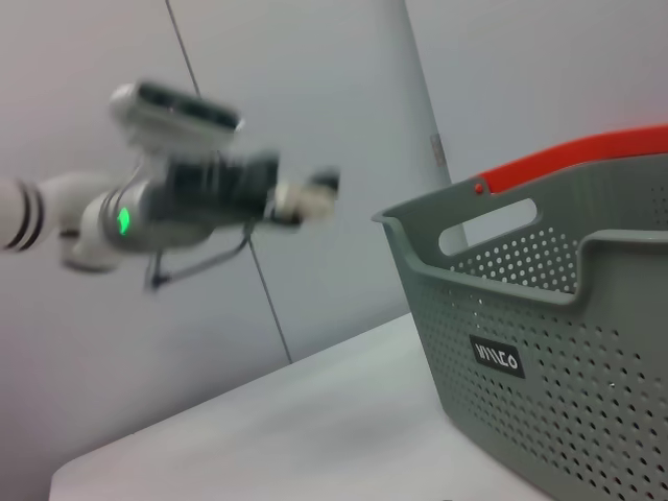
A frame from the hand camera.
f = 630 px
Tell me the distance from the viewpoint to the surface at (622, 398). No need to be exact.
Its depth is about 32 cm.
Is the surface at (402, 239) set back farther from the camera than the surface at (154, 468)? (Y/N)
N
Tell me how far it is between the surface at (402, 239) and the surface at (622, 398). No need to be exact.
The distance is about 21 cm.
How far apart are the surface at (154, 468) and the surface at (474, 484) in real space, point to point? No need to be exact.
Estimated: 36 cm.
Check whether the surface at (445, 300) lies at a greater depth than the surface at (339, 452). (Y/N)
N
